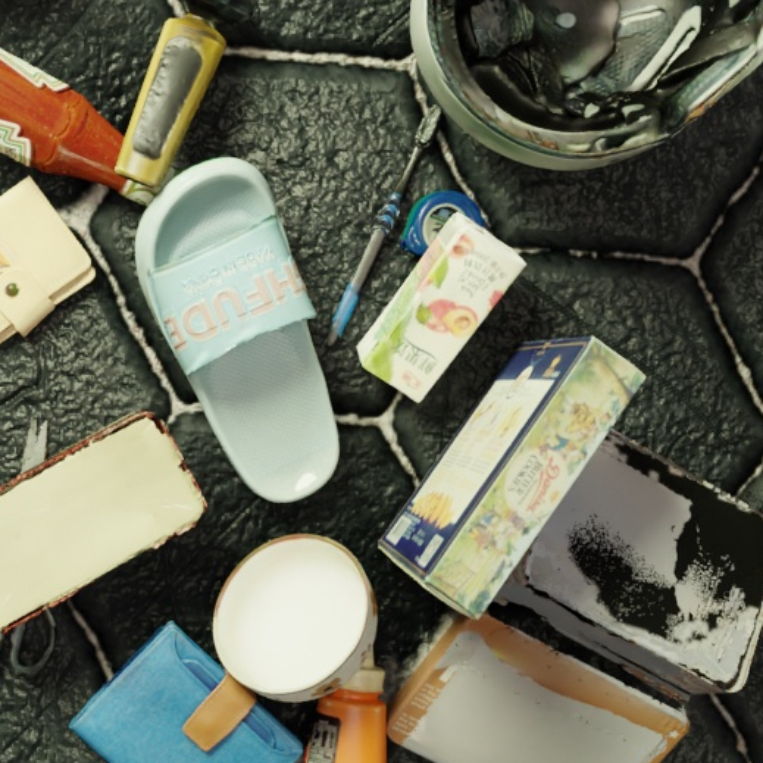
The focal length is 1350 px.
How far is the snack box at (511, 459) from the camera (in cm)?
88.1
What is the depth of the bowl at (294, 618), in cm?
91.9
